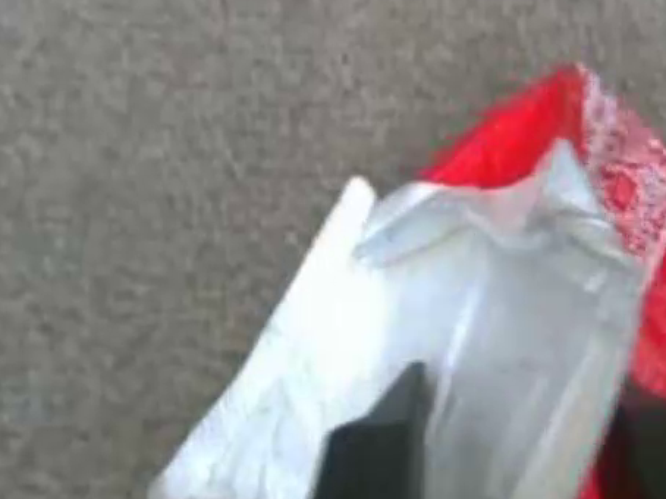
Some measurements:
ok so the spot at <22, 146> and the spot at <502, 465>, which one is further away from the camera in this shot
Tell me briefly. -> The spot at <22, 146> is the farther one.
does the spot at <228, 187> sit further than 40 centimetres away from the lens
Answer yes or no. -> no
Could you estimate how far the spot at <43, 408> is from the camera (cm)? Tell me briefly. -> Depth: 16.3 centimetres.
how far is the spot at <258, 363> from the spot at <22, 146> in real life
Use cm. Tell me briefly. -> Best guess: 6.5 centimetres.
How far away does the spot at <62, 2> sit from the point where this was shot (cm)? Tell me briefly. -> 17.9 centimetres from the camera.
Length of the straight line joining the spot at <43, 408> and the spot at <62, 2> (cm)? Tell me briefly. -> 6.9 centimetres or so.
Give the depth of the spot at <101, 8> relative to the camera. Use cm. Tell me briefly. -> Roughly 17.8 centimetres from the viewpoint.
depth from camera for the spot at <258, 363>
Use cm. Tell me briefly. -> About 15.7 centimetres from the camera.
